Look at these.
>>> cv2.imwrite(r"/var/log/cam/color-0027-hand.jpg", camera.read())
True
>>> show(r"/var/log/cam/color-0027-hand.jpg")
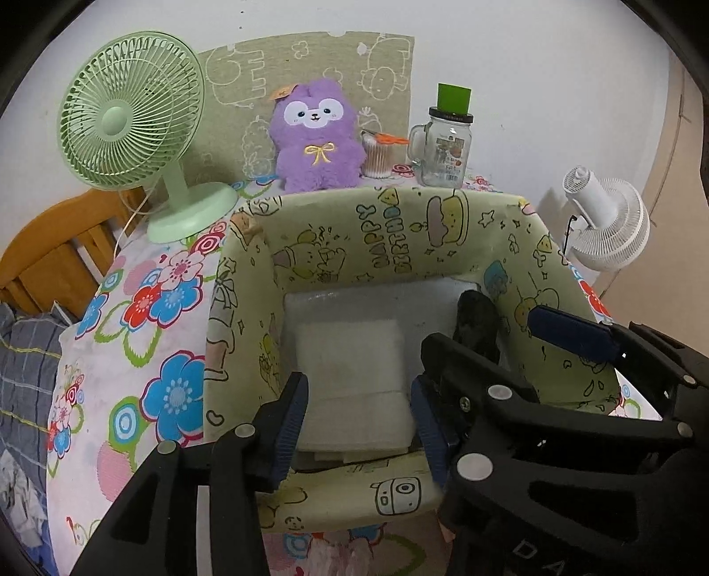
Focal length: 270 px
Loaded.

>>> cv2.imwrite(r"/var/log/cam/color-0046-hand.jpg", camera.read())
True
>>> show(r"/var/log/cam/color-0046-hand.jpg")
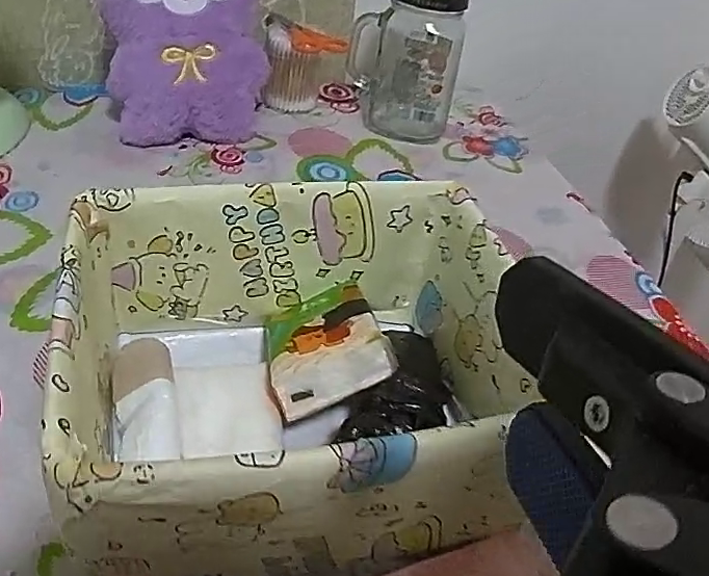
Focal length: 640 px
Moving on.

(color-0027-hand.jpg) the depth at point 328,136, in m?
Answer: 0.338 meters
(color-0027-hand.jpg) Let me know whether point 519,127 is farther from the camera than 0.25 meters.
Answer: yep
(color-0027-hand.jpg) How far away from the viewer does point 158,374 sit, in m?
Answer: 0.197 meters
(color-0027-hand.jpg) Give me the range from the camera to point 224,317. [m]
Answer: 0.106 meters
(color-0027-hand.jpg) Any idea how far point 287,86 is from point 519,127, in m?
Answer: 0.514 meters
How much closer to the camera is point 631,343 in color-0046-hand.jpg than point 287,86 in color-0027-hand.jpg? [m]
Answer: 0.251 meters
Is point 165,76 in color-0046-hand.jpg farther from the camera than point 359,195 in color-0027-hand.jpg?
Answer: yep
